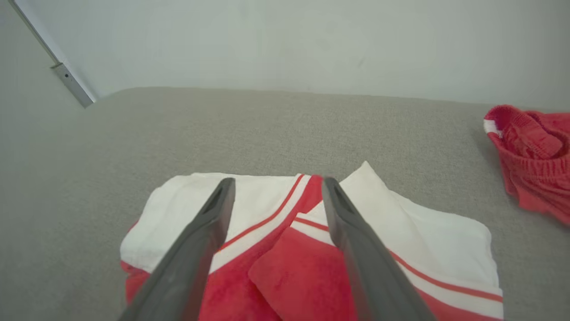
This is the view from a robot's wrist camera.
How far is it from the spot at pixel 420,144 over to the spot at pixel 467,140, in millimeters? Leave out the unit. 57
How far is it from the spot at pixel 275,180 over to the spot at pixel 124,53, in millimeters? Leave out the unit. 763
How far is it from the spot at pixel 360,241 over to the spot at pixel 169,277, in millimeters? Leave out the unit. 57
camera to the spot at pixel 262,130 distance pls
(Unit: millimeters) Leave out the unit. 306
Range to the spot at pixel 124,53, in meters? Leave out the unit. 0.676
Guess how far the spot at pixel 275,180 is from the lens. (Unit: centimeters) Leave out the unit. 22.4
